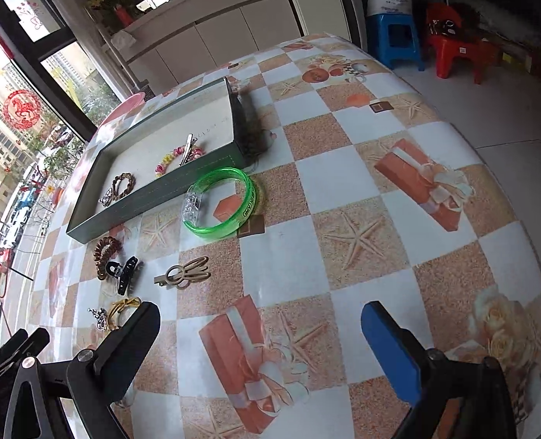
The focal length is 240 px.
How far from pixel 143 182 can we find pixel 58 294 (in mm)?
233

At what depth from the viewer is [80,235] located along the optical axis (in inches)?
10.63

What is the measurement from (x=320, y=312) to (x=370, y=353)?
46 millimetres

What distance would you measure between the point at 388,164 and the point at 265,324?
0.567 feet

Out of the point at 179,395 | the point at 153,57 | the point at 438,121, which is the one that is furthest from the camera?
the point at 153,57

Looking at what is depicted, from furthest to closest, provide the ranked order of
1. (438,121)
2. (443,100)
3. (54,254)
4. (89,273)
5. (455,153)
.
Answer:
(443,100) → (54,254) → (89,273) → (438,121) → (455,153)

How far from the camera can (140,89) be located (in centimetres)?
120.2

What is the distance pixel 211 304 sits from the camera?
0.587ft

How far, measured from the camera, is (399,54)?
1.150 metres

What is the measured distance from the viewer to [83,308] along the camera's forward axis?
22.2cm

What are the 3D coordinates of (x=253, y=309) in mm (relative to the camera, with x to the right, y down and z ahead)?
(-12, 66, 167)

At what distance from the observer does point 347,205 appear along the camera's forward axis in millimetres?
190

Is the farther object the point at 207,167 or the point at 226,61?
the point at 226,61

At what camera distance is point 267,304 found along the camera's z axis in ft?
0.545

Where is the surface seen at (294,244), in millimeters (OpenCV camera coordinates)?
(19, 19, 186)

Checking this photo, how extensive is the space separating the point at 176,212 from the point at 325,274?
0.563 ft

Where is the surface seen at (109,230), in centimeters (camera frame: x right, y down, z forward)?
(-22.4, 1.2, 27.8)

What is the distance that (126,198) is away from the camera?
24.2 centimetres

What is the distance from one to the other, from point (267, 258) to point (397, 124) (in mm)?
196

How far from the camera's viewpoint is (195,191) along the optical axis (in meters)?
0.238

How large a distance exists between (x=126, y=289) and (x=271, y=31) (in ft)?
5.141

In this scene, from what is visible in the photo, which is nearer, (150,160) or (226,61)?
(150,160)

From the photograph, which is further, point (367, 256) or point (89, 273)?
point (89, 273)
